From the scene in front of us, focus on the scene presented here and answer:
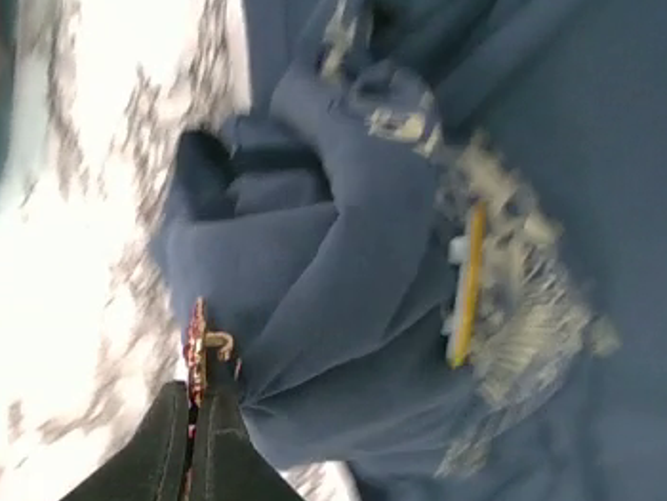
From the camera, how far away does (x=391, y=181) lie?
0.20 meters

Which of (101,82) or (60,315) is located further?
(60,315)

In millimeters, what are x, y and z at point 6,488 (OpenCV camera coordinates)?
(-200, 146, 426)

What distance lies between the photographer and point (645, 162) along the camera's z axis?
0.890 feet

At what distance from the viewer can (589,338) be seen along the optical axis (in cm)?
28.5

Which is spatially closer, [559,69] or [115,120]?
[559,69]

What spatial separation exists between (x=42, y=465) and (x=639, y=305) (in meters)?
0.32

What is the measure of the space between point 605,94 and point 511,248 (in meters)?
0.07

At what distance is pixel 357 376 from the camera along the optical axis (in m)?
0.20

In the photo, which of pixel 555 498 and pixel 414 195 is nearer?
pixel 414 195

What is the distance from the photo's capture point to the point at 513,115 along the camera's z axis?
0.28 m

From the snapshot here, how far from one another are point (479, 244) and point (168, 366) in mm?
196

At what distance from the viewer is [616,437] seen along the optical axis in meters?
0.28

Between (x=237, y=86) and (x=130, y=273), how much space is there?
0.355 ft

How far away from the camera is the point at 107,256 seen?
369 millimetres

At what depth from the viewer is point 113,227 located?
365mm

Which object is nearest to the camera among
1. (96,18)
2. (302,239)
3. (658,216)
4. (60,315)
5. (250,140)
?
(302,239)

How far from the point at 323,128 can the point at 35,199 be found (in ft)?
0.74

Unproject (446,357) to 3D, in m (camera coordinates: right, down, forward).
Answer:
(0.032, 0.031, 0.220)

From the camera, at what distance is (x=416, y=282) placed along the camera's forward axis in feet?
0.68

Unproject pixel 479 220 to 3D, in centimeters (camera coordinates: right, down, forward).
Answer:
(4.2, -0.9, 22.8)

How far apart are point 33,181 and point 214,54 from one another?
128 millimetres

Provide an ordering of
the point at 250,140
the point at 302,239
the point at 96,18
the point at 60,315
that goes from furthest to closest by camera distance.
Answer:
the point at 60,315, the point at 96,18, the point at 250,140, the point at 302,239
